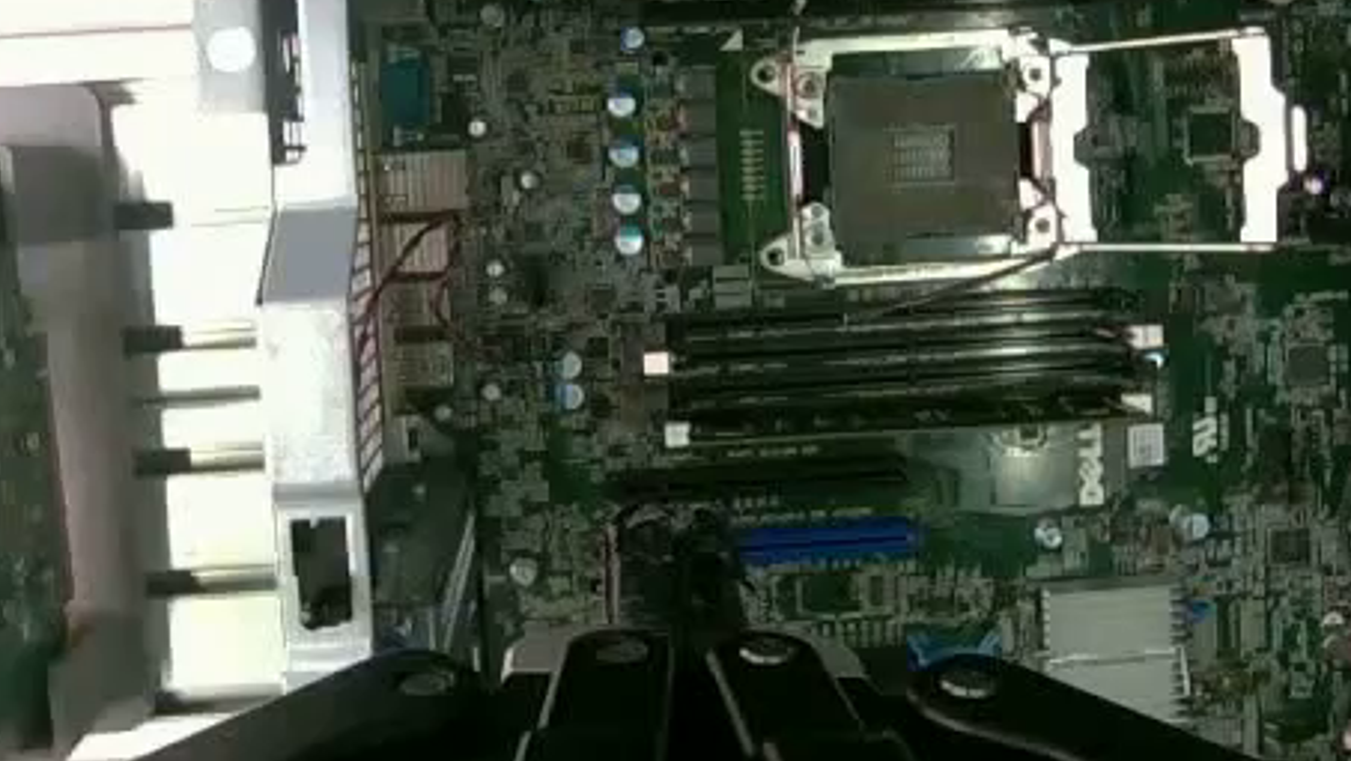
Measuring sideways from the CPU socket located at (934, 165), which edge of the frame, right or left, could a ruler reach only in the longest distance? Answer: Left
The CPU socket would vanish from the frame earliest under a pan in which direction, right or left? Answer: Left
